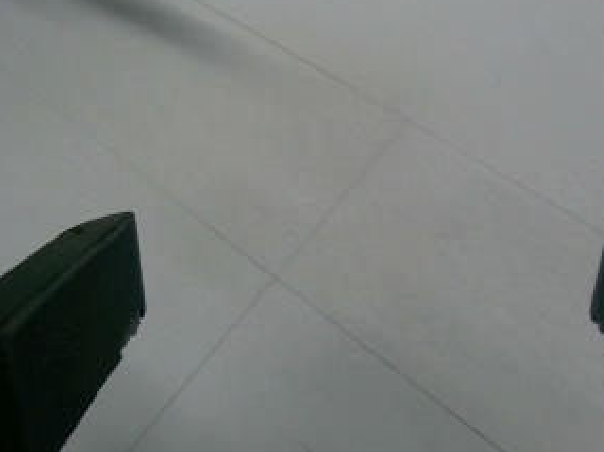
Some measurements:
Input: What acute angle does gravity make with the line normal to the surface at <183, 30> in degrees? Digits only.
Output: 0
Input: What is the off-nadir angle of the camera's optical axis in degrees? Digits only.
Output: 23
